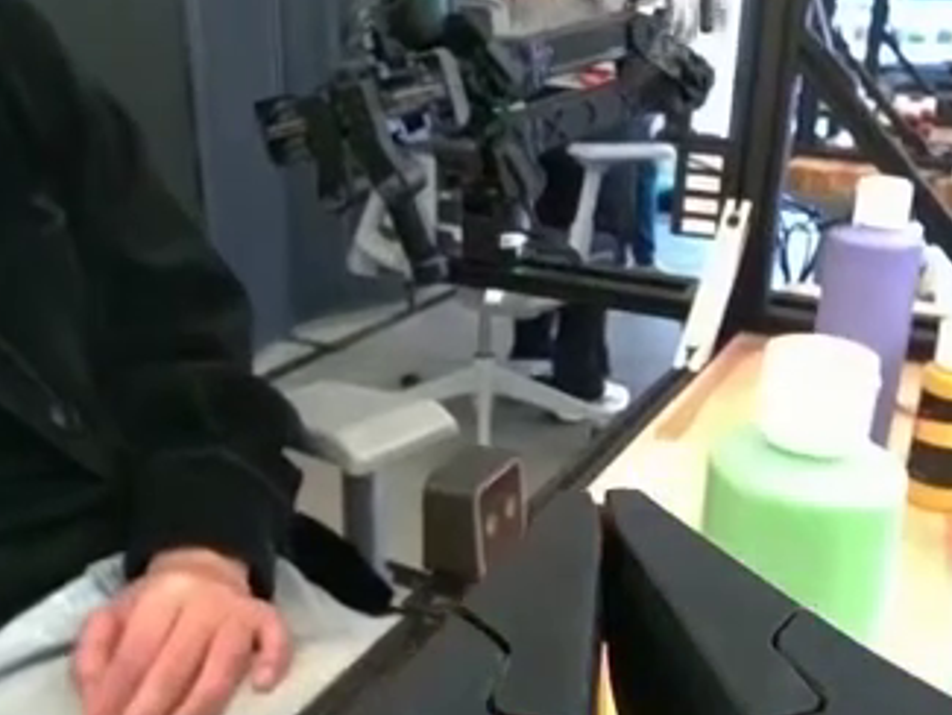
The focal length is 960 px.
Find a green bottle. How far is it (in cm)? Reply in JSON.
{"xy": [804, 490], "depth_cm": 22.6}
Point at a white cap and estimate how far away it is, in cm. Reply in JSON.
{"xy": [815, 394], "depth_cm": 22.7}
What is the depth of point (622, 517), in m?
0.10
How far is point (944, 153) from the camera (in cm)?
171.1
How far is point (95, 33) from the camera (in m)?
2.17
